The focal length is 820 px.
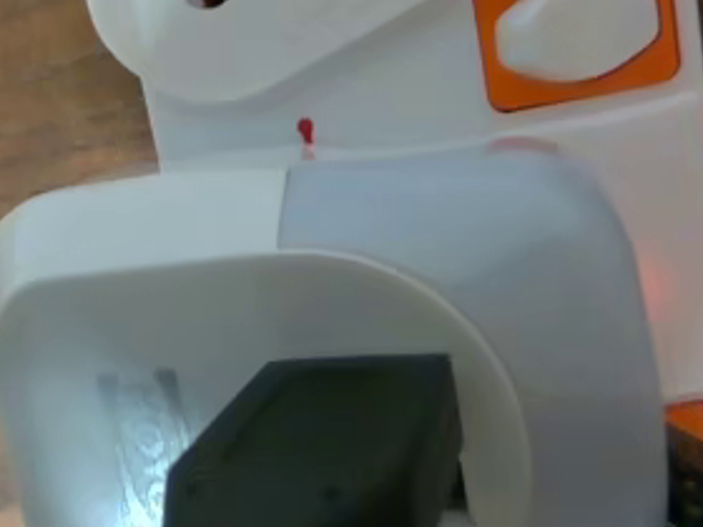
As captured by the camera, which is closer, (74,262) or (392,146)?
(74,262)

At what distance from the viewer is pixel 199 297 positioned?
0.073 meters

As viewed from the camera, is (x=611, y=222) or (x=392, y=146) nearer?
(x=611, y=222)

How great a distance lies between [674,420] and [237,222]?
0.064 metres

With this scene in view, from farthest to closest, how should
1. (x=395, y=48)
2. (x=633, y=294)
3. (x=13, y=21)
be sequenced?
(x=13, y=21) → (x=395, y=48) → (x=633, y=294)

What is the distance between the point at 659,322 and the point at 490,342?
43 millimetres

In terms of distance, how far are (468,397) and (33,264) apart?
43 mm

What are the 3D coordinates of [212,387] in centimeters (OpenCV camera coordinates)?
(-1.3, 1.1, 7.5)

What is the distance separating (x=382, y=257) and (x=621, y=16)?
0.046 m

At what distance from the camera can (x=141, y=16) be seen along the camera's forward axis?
0.096 meters

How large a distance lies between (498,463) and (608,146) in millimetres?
44

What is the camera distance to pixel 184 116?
10.2cm

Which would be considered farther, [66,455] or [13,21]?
[13,21]

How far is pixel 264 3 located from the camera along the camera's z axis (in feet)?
0.309

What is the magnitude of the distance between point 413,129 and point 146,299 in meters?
0.041

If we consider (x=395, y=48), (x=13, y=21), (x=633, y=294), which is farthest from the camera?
(x=13, y=21)

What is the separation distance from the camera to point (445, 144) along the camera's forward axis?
0.099 m

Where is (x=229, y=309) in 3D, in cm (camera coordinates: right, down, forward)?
(-1.1, 0.4, 7.3)

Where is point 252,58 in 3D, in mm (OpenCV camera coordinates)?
(-12, -25, 97)

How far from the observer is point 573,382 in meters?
0.072

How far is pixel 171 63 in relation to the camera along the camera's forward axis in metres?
0.098

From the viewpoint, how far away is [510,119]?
3.85 inches

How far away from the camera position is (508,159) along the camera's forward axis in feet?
0.256
